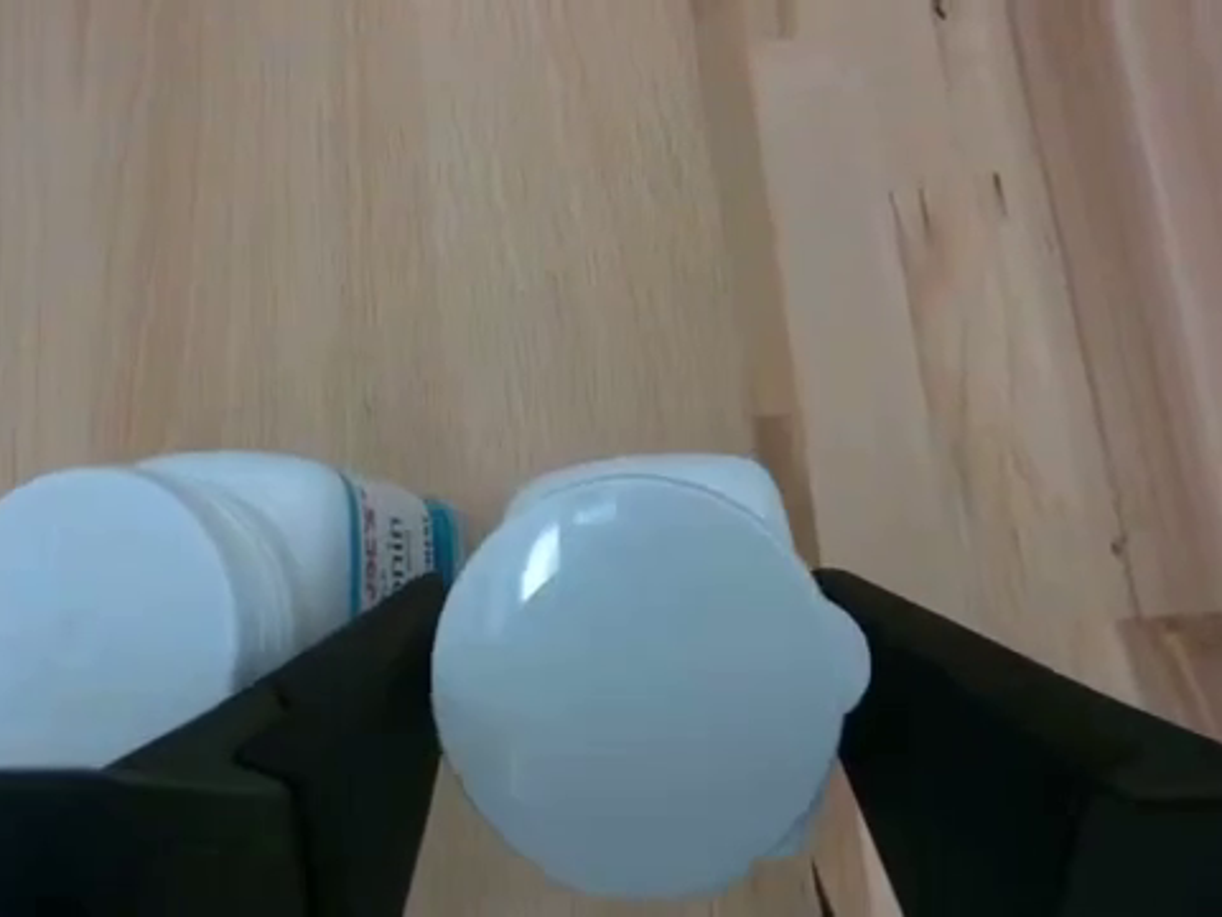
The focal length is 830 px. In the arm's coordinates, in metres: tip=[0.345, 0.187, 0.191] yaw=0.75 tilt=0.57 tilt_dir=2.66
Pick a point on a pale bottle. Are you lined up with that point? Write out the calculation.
Pale bottle: pixel (627, 676)
Where the gripper would land: (628, 611)
Gap right in the image ~ 0.004 m
Gap up in the image ~ -0.006 m
Image right, in the arm's axes = (cos(yaw), sin(yaw)) = (cos(0.75), sin(0.75)) = (0.732, 0.682)
Image up, in the arm's axes = (-sin(yaw), cos(yaw)) = (-0.682, 0.732)
Move = gap right * image right + gap up * image up = 0.004 * (0.732, 0.682) + (-0.006) * (-0.682, 0.732) = (0.007, -0.002) m
Target = tip + move = (0.345, 0.187) + (0.007, -0.002) = (0.352, 0.185) m
Distance to move = sqrt(0.007**2 + (-0.002)**2) = 0.007 m
Lined up (within 0.02 m)? 0.007 < 0.02, so yes
